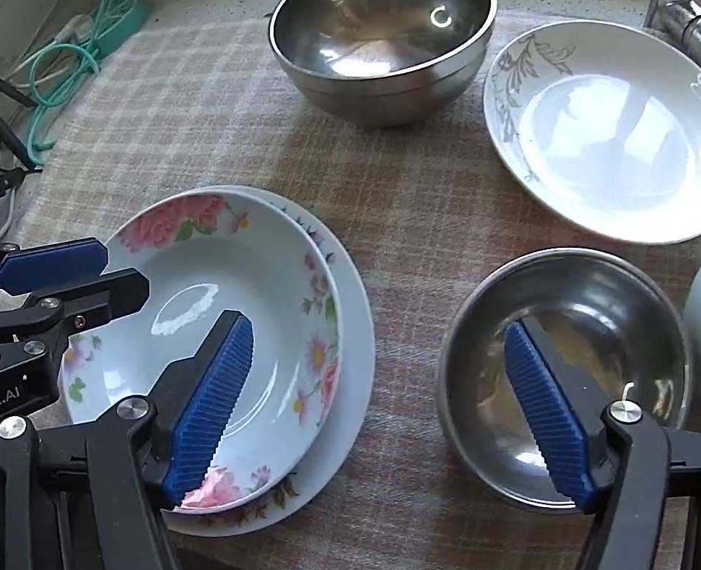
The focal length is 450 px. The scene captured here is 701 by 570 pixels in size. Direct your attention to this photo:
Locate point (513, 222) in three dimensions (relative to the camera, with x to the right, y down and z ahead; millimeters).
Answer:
(94, -34, 242)

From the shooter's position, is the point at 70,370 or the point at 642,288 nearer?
the point at 642,288

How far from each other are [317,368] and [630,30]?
30.8 cm

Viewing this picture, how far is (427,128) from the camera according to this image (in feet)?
0.91

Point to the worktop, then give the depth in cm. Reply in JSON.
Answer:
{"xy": [417, 183], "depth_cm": 26.3}

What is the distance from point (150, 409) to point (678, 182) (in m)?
0.29

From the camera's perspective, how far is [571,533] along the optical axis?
0.600 feet

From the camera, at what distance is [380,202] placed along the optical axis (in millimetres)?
265

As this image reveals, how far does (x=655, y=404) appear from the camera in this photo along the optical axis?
0.519 feet

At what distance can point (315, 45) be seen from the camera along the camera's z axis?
0.878 ft

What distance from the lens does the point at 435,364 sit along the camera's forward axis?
228 millimetres

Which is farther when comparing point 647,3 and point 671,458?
point 647,3

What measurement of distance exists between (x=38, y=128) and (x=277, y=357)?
0.47 meters

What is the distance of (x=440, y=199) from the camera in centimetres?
25.6

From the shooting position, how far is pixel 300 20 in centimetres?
26.2

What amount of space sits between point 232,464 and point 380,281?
0.420 ft

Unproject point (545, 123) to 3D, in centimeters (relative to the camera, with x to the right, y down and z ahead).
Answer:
(12.9, -10.3, 25.8)

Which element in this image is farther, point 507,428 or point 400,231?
point 400,231
